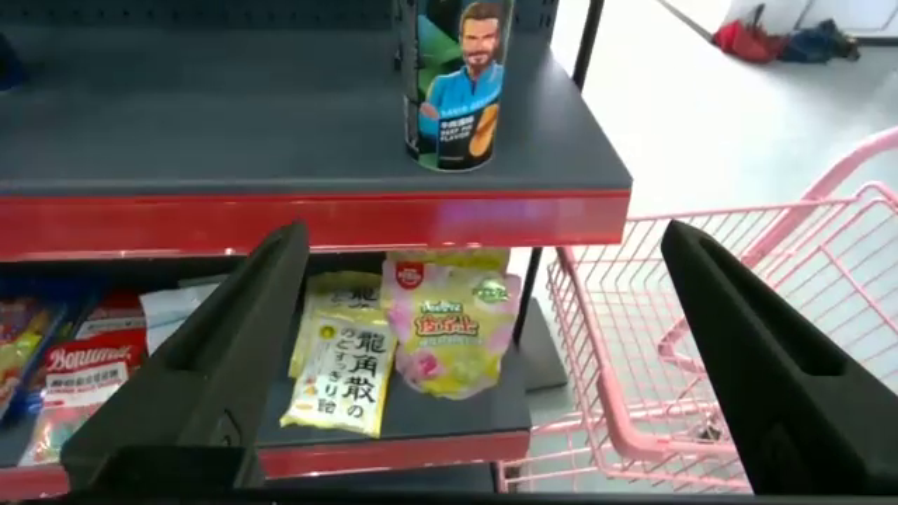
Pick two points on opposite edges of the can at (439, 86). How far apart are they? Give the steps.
Real size ≈ 6.0 cm
Edges: (404, 86), (501, 86)
Size in pixels = 501 − 404 = 97 px
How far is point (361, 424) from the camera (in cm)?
60.6
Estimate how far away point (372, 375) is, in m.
0.646
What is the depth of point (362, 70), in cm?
44.3
